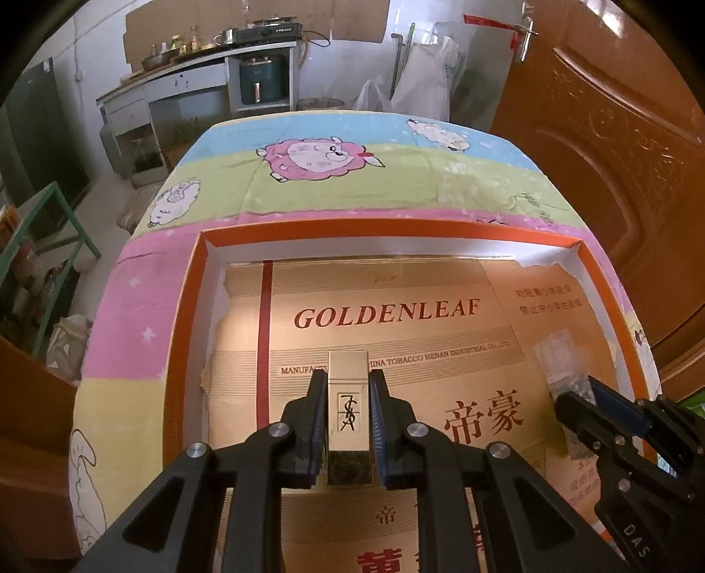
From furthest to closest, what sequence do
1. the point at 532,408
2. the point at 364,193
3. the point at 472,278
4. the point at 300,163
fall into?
1. the point at 300,163
2. the point at 364,193
3. the point at 472,278
4. the point at 532,408

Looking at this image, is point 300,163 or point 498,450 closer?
point 498,450

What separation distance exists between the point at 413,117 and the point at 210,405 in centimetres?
46.7

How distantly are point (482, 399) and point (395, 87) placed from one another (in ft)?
6.011

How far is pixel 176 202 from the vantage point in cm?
20.4

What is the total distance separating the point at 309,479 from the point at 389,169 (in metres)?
0.264

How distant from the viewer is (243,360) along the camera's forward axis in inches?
5.08

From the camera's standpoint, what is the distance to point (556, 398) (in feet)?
0.389

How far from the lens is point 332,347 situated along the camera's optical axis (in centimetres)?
13.7

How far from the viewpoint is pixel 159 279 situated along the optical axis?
0.156 m

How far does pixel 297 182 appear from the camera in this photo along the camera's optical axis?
22.3cm

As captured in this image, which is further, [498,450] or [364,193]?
[364,193]

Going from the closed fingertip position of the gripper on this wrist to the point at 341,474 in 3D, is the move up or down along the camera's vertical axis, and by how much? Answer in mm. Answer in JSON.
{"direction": "down", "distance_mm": 29}

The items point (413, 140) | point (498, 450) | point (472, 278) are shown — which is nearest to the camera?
point (498, 450)

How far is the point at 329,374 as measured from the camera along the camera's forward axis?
11.0 centimetres

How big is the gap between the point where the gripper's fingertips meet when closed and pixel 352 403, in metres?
0.028

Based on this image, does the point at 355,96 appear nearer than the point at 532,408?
No

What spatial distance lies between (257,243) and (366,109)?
3.468 ft

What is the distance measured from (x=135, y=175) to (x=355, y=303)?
1.994 meters

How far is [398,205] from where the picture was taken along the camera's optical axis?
0.212 meters

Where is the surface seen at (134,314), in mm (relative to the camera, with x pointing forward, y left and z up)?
(139, 145, -4)

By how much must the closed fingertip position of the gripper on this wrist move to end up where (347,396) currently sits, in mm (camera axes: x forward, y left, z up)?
(-26, 1, -1)

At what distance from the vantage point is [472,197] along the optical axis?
0.233 metres

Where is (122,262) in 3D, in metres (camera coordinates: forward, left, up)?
(0.162, 0.188, 0.038)

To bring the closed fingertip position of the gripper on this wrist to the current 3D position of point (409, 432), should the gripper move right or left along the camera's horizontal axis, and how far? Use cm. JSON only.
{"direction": "right", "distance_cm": 1.9}

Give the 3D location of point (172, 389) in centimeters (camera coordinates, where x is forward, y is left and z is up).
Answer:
(9.6, 7.7, -3.5)

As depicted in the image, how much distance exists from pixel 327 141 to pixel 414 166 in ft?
0.358
